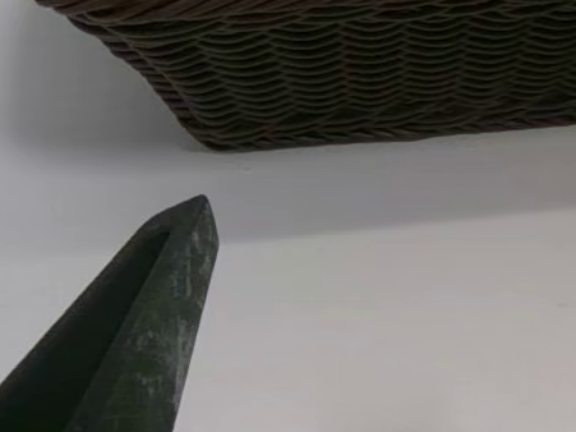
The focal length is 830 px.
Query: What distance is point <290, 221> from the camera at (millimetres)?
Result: 329 mm.
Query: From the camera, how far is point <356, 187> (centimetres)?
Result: 33.6 cm.
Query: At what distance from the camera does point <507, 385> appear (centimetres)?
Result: 26.4 cm.
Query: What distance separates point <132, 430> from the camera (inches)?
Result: 3.6 in.
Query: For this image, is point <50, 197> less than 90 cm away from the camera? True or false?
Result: True.
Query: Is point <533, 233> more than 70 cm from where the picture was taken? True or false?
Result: False.
